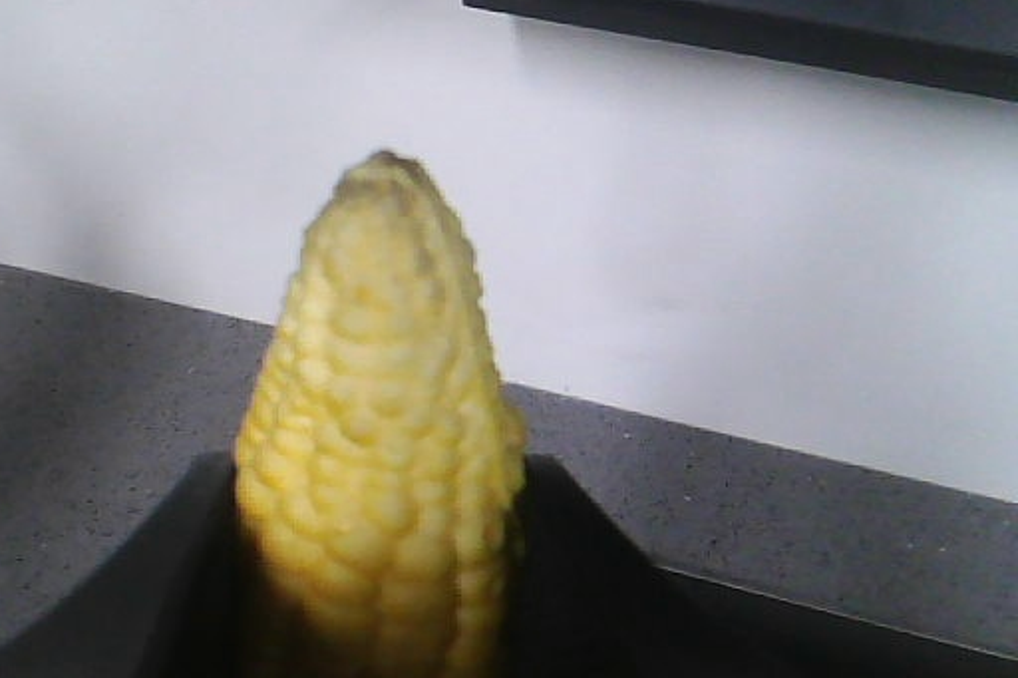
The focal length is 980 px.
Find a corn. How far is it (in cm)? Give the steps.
Pixel: (378, 446)
Opposite edges: (239, 470), (521, 473)
Size in pixels = √((521 - 239)² + (473 - 470)²) = 282 px
Real size ≈ 3.0 cm
Depth = focal length · real size / size in pixels = 980 · 3.0 / 282 = 10.4 cm
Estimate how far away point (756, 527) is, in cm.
58.2
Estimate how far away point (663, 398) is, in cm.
62.1
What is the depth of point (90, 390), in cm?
64.1
